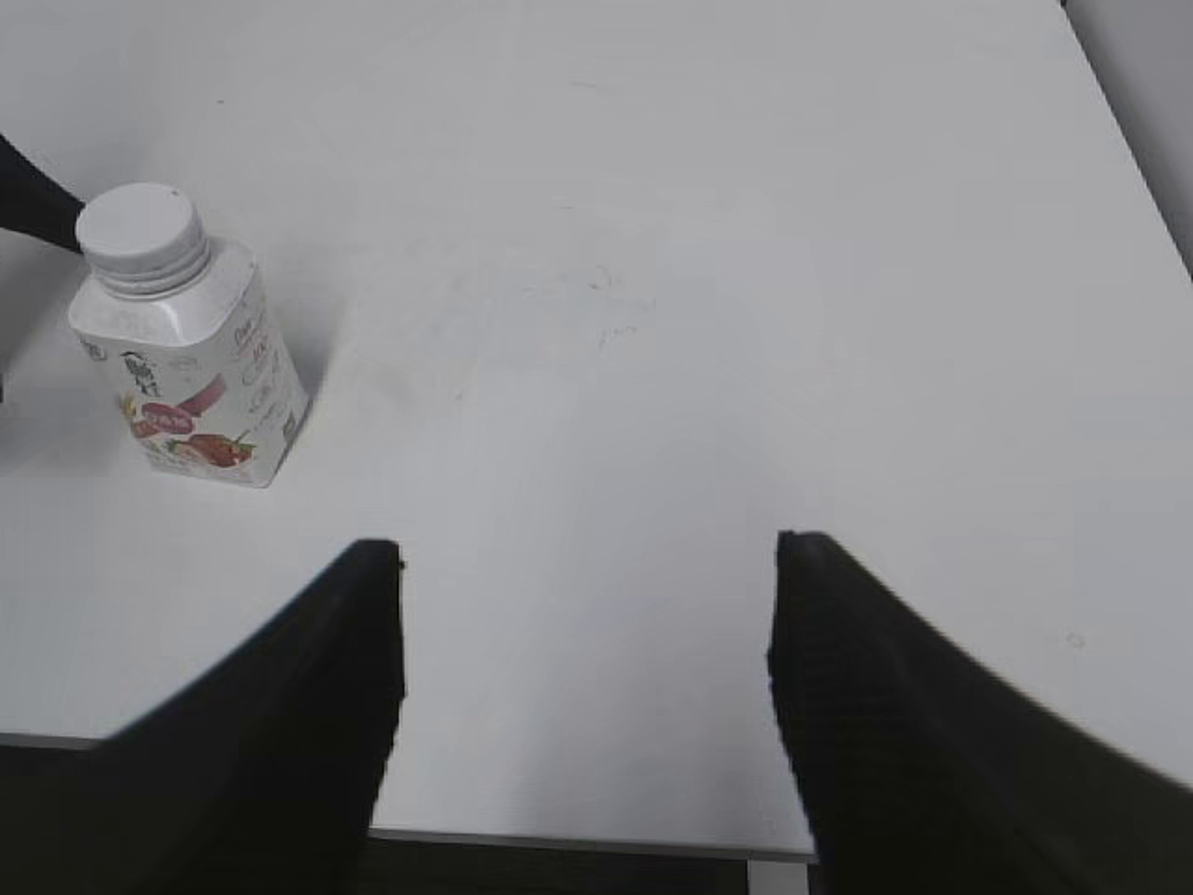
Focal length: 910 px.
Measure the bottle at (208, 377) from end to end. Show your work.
True span: about 13.3 cm
Endpoints: (108, 191), (266, 485)
Span in pixels = sqrt((266 - 108)^2 + (485 - 191)^2) = 334 px
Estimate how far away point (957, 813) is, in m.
0.07
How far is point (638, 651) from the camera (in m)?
0.35
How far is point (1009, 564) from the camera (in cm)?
38.3
